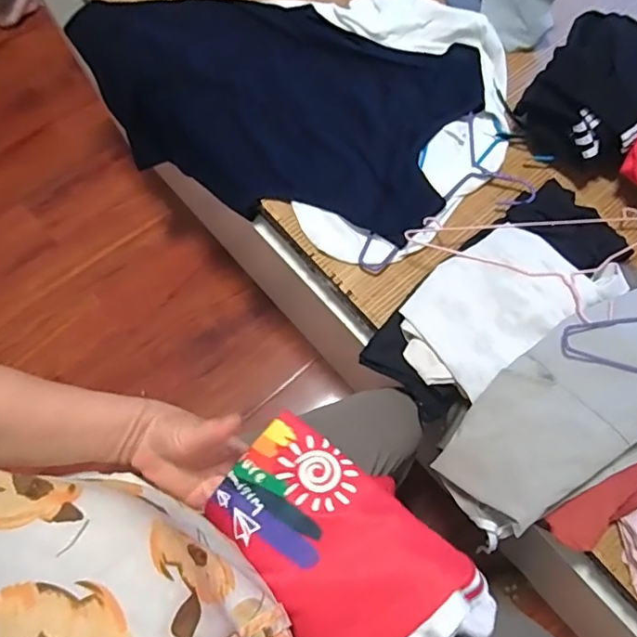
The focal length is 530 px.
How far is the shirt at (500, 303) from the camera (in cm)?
67.2
